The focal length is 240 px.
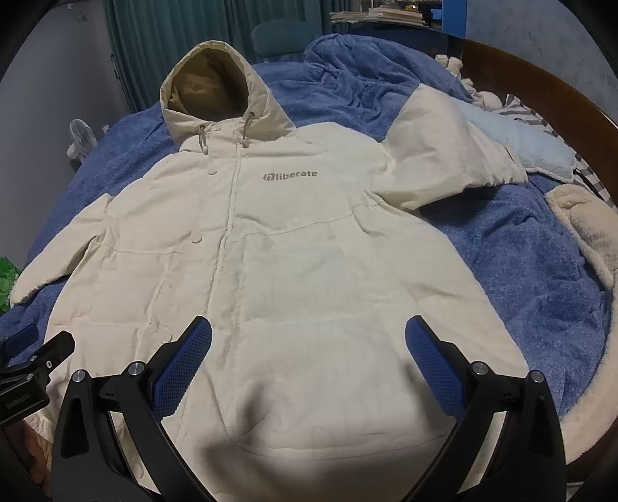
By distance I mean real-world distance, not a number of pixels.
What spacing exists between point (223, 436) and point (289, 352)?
0.262 ft

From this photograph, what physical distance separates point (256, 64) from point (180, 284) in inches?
37.28

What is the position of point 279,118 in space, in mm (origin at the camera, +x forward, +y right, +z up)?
(405, -58, 260)

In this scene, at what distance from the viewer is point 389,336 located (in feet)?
0.522

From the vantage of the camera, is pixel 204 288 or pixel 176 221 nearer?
pixel 204 288

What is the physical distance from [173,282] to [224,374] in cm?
13.7

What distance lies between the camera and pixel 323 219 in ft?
0.955

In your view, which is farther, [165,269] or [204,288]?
[165,269]

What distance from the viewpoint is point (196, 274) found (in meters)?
0.246

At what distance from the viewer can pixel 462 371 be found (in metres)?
0.063

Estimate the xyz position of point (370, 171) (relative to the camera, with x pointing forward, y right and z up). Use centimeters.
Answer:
(33.8, 9.1, 12.5)

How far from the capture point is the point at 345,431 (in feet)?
0.361

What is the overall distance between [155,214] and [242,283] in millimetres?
236

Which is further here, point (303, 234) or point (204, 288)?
point (303, 234)

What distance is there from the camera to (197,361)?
91 millimetres

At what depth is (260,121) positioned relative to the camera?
1.281 ft

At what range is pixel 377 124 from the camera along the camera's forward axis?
48.0cm

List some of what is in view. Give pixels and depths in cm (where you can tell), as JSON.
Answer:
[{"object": "large cream hooded coat", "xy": [293, 251], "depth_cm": 25.7}, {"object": "blue fleece blanket", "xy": [521, 263]}, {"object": "cream fluffy blanket", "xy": [587, 231]}]
